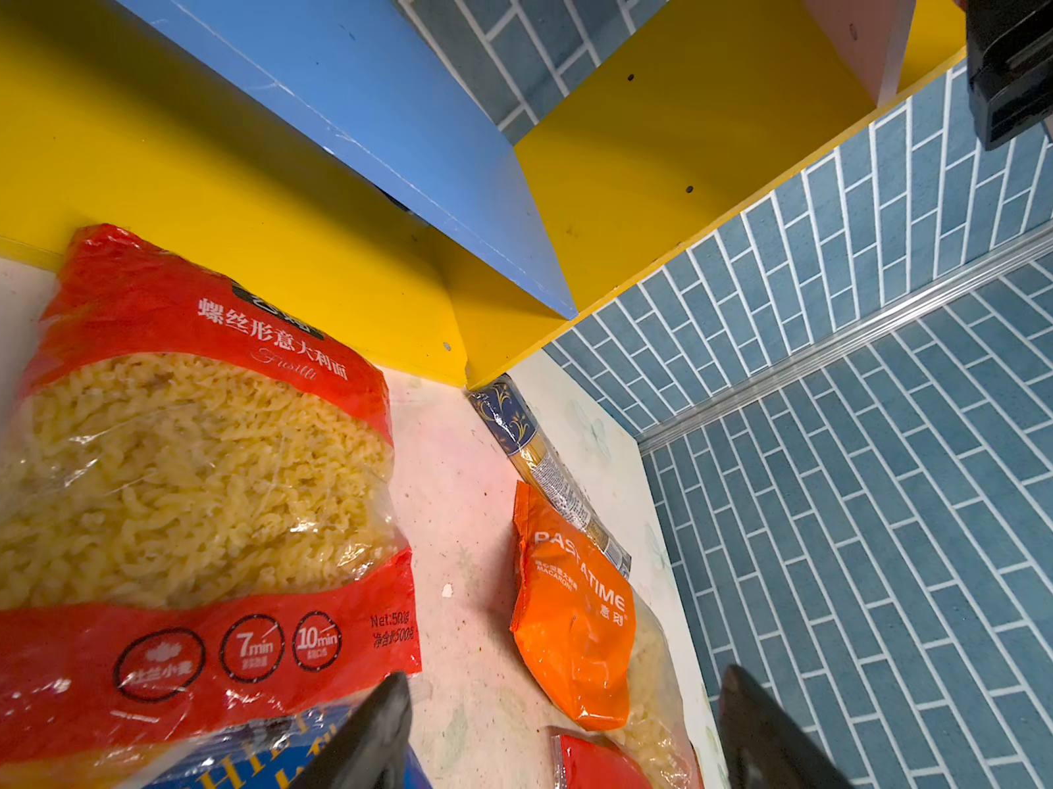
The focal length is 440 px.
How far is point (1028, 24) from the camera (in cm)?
17.1
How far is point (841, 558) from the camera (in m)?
0.71
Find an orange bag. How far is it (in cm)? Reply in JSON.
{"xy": [573, 626], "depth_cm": 37.1}
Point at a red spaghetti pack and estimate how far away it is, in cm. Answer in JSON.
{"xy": [182, 576], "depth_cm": 15.8}
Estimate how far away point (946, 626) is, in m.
0.61
